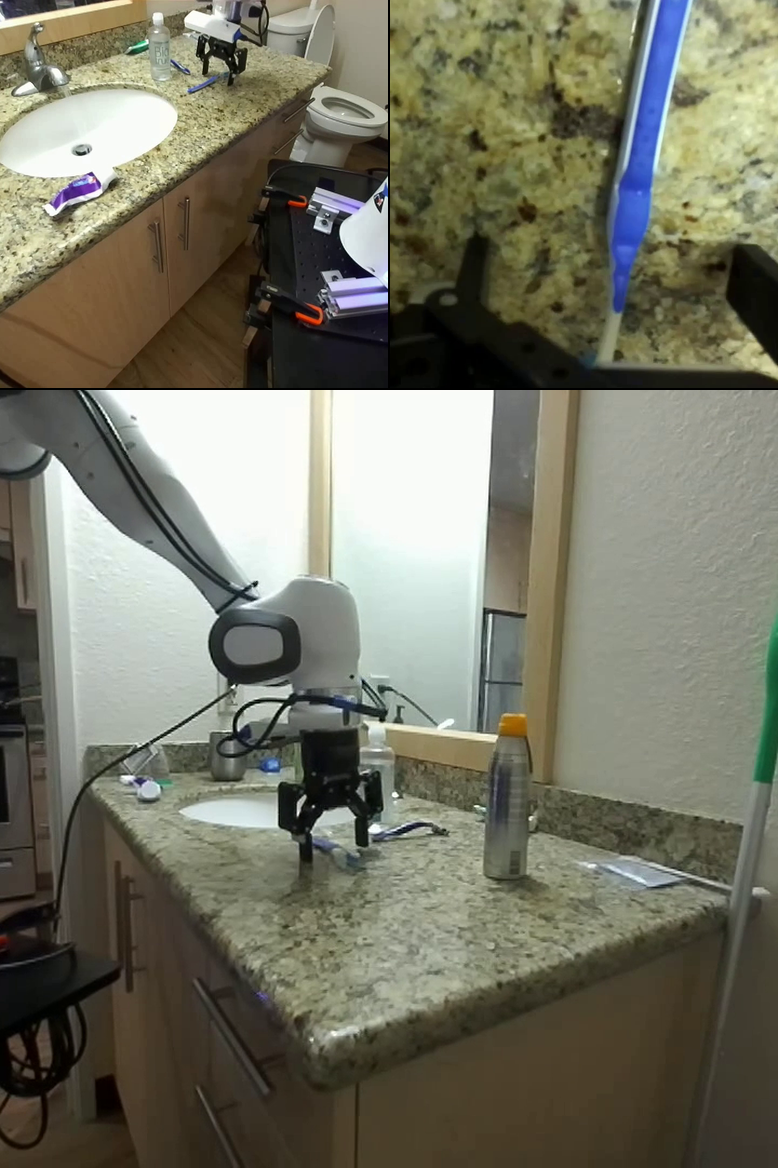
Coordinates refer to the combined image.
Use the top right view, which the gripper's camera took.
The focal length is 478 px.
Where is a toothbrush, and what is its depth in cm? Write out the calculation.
Location: (648, 111)
Opposite edges: (618, 159), (655, 167)
Span in pixels = √((655 - 618)² + (167 - 159)²) = 38 px
Physical span ≈ 1.1 cm
Distance = focal length · physical span / span in pixels = 478 · 1.1 / 38 = 13.8 cm
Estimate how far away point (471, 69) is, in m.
0.133
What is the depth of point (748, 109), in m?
0.143
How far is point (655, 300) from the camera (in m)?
0.166
